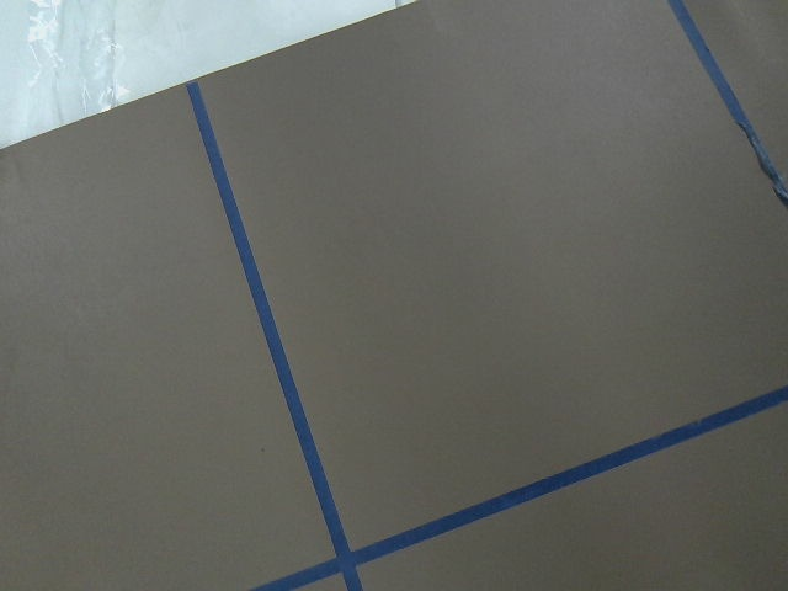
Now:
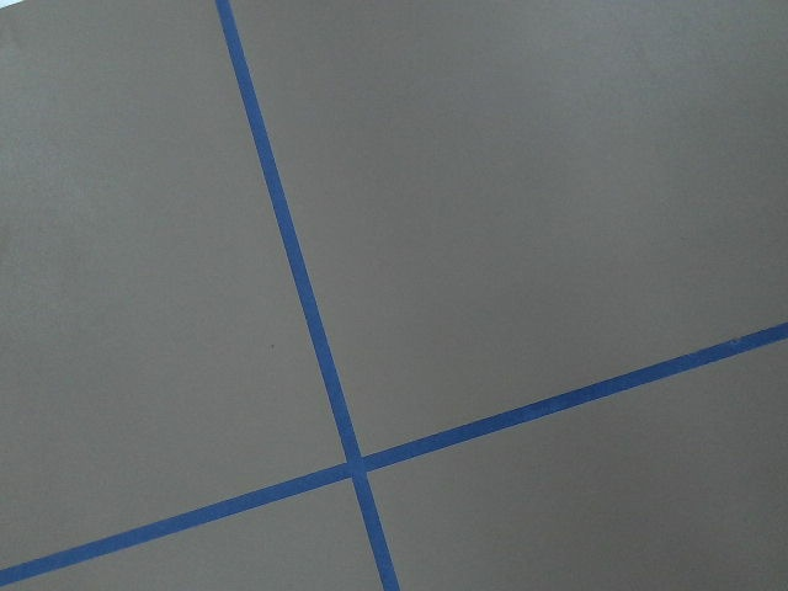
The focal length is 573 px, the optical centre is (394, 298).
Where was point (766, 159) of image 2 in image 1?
[711, 248]
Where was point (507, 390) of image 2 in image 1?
[485, 481]
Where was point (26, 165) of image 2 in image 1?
[31, 290]
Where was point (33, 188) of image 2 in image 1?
[38, 312]
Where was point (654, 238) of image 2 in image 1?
[612, 328]
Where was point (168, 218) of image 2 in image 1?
[162, 333]
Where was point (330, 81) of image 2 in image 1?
[307, 199]
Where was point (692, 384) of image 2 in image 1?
[658, 466]
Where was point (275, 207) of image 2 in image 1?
[260, 318]
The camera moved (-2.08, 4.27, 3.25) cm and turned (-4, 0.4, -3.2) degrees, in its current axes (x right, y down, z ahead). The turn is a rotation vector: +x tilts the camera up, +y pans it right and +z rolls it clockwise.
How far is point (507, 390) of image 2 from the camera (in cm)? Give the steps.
Match in image 1: (485, 481)
Lens distortion: small
With the camera's turn undone = (485, 481) rotated by (4, -0.4, 3.2) degrees = (470, 442)
Disparity in y = 442 - 390 = 52 px
Pixels from centre = 442 - 298 = 144 px
Depth = (focal length * move down - pixels from centre * move ahead) / disparity = (573 * 4.27 - 144 * 3.25) / 52 = (2446.71 - 468) / 52 = 1978.71 / 52 = 38.1 cm
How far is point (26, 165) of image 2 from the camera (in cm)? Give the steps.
Match in image 1: (31, 290)
Lens distortion: small
With the camera's turn undone = (31, 290) rotated by (4, -0.4, 3.2) degrees = (26, 229)
Disparity in y = 229 - 165 = 64 px
Pixels from centre = 229 - 298 = -69 px
Depth = (focal length * move down - pixels from centre * move ahead) / disparity = (573 * 4.27 - (-69) * 3.25) / 64 = (2446.71 - (-224.25)) / 64 = 2670.96 / 64 = 41.7 cm
